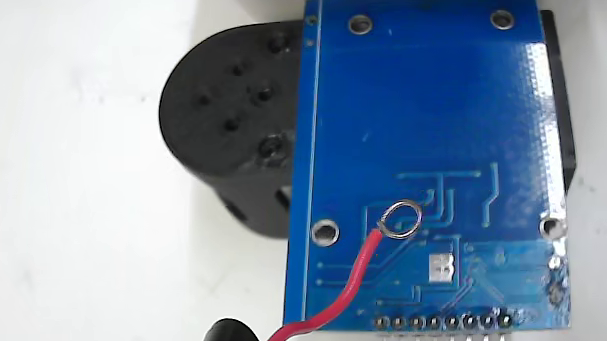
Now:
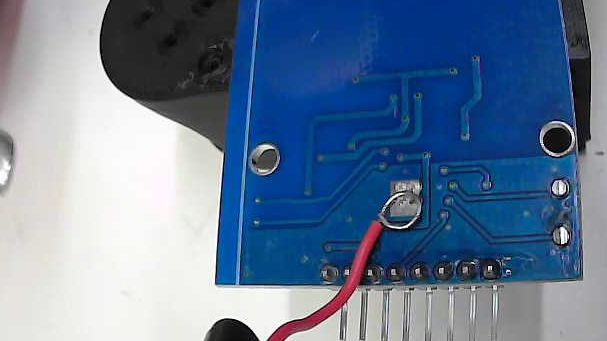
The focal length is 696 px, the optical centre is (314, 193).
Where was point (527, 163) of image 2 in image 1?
[531, 244]
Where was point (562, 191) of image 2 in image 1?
[557, 265]
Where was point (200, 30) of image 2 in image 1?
[259, 119]
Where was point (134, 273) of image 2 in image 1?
[145, 324]
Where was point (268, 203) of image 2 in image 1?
[328, 268]
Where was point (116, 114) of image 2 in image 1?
[126, 179]
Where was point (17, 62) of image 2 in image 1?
[19, 117]
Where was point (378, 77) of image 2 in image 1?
[419, 174]
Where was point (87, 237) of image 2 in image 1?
[97, 289]
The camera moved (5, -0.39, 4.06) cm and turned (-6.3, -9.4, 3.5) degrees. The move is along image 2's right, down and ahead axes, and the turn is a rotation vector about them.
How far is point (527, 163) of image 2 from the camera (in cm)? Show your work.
Match in image 1: (531, 244)
Lens distortion: too large to triangulate
Depth ≈ 14.3 cm
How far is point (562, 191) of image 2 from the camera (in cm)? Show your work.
Match in image 1: (557, 265)
Lens distortion: too large to triangulate
Depth ≈ 13.9 cm
